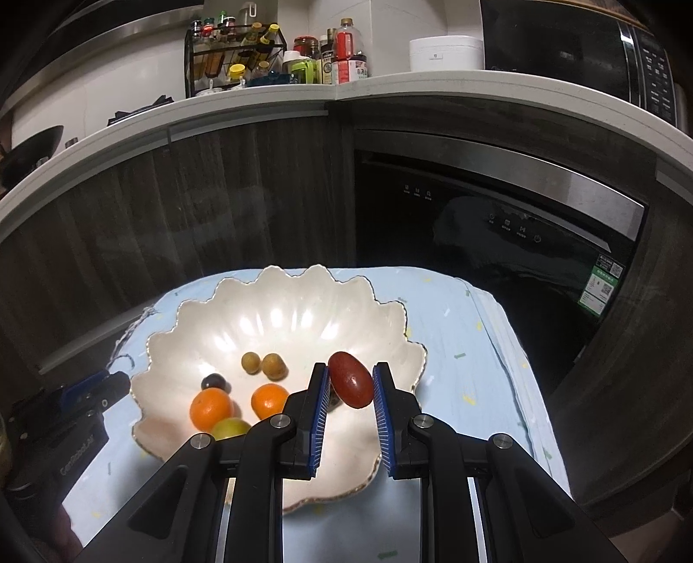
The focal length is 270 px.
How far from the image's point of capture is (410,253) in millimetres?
571

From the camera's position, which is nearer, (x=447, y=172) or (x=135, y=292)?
(x=447, y=172)

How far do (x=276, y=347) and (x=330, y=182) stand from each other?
0.47 metres

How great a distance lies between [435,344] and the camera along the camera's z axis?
307mm

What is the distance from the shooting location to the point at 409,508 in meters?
0.16

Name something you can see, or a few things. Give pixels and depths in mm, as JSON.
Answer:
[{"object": "oval reddish-brown fruit", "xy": [351, 384], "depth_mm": 111}]

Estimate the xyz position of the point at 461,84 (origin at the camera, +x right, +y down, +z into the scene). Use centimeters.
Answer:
(16.0, -30.6, 26.3)

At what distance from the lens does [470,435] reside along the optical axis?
0.690 feet

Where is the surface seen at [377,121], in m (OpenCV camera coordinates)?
(0.059, -0.369, 0.463)

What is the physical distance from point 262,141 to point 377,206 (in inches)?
11.75

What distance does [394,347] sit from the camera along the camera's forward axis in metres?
0.25

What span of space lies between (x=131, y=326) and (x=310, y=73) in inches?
30.74

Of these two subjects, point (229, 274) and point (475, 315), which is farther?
point (229, 274)

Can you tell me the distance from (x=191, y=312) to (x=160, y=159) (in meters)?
0.34

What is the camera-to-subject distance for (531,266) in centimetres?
34.0

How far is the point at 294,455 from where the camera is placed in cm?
6.6

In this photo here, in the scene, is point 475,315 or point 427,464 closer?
point 427,464

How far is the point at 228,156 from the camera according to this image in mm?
446
